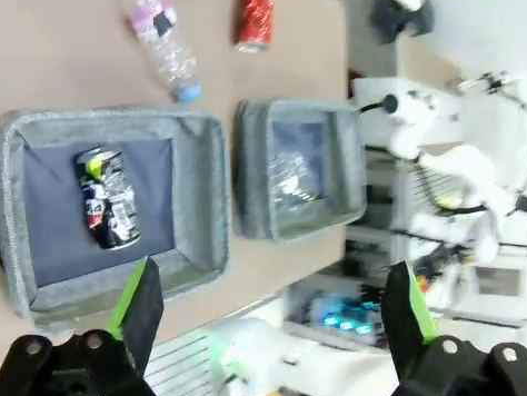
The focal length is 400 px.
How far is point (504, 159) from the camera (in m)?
2.85
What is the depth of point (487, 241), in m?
1.53
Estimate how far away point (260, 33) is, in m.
0.60
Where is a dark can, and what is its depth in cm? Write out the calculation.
Position in the image: (108, 195)
Opposite edges: (84, 202), (134, 193)
Apparent size = √((134 − 84)² + (202 − 193)²) = 51 px
Real size ≈ 5.9 cm
Distance from the camera = focal length × real size / apparent size = 400 × 5.9 / 51 = 46.3 cm
